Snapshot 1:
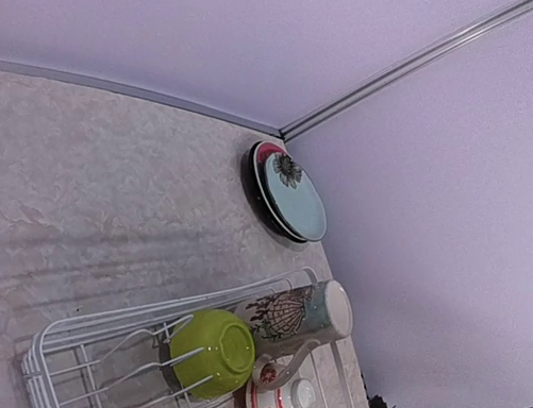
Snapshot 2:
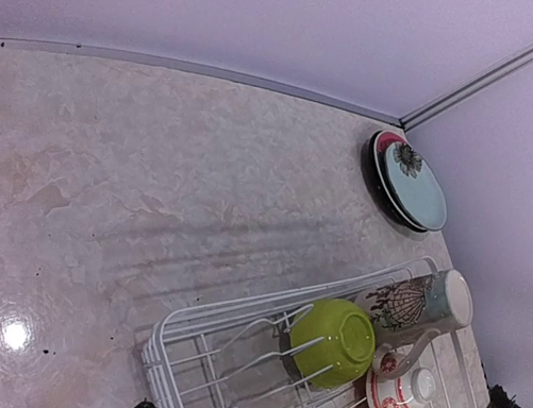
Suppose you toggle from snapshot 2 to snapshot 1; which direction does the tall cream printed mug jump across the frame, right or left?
Left.
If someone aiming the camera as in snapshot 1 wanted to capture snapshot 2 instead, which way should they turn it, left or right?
Left.
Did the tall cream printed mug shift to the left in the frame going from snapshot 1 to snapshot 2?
No.
